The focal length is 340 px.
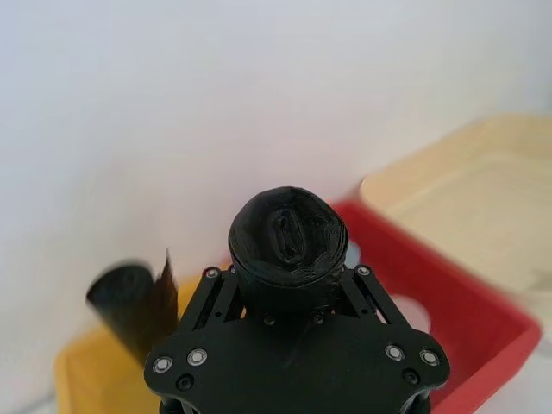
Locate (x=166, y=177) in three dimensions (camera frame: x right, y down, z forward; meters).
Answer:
(-0.101, -0.029, 0.312)

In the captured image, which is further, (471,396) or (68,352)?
(68,352)

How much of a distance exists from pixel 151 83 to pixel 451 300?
318 mm

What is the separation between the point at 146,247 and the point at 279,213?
0.254 meters

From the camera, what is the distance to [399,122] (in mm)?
450

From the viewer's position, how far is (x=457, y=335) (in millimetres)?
306

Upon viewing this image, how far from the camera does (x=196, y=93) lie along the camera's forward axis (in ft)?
0.953

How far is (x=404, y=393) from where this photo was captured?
0.092 m

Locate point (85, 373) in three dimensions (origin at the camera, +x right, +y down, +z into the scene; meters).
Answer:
(-0.161, 0.141, 0.285)

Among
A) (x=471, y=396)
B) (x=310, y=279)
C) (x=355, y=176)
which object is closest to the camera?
(x=310, y=279)

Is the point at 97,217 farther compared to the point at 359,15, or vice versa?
the point at 359,15

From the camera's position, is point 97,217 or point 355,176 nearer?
point 97,217

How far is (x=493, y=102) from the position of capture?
536mm

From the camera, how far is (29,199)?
0.257 meters

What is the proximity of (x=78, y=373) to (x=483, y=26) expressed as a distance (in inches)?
23.43

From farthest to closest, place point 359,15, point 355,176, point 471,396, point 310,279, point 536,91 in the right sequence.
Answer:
point 536,91
point 355,176
point 359,15
point 471,396
point 310,279

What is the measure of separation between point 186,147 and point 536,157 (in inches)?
20.79

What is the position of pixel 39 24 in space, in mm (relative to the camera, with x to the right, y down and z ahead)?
(-150, -117, 214)

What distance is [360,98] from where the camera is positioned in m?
0.394

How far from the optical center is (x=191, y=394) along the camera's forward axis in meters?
0.094

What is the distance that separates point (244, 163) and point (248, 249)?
25.1 centimetres

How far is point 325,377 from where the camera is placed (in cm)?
9.7

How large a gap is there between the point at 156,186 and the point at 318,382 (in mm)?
257
